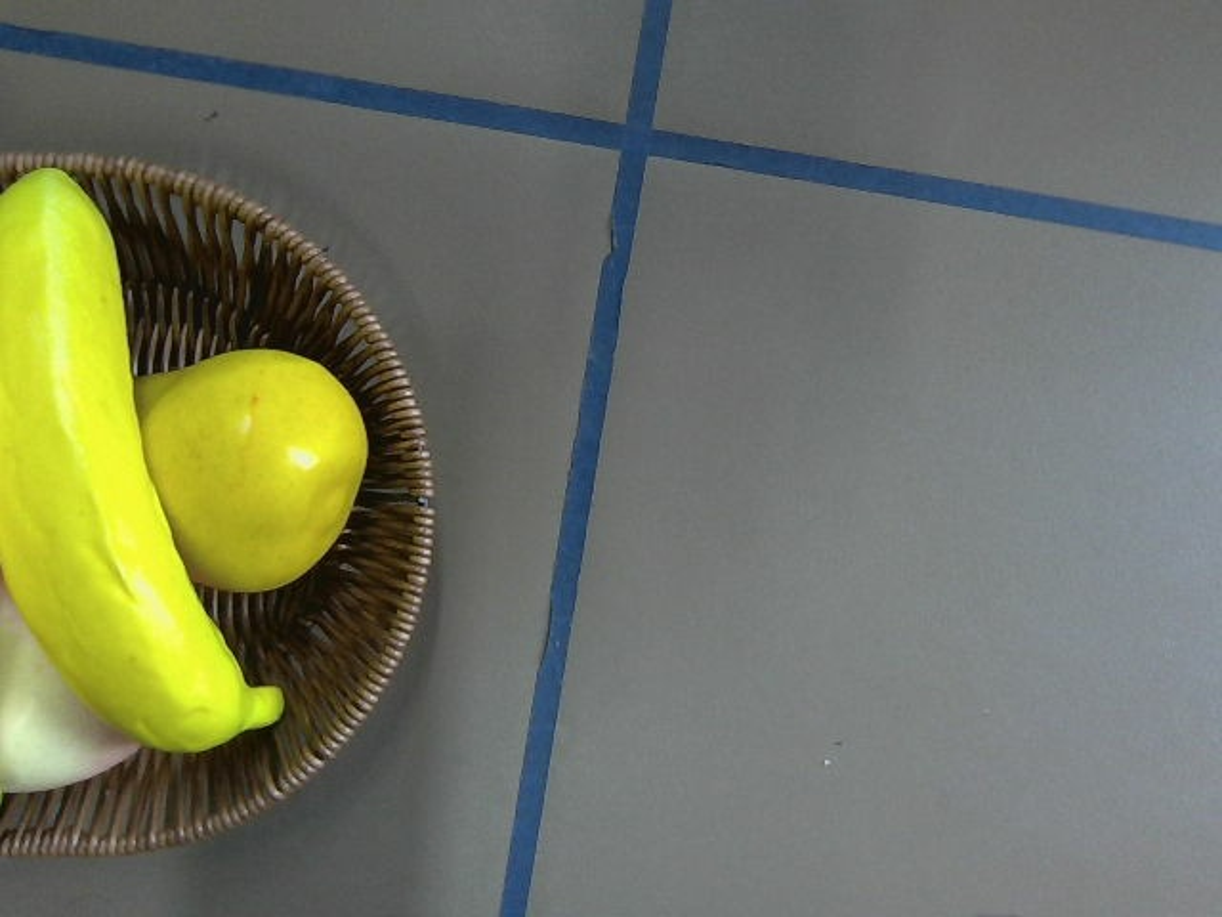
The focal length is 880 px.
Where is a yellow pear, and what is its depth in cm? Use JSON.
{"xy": [256, 444], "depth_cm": 25.8}
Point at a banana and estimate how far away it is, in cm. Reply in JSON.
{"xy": [90, 564], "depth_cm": 23.3}
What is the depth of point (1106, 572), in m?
0.346
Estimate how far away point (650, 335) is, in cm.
33.9
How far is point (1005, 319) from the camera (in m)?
0.343
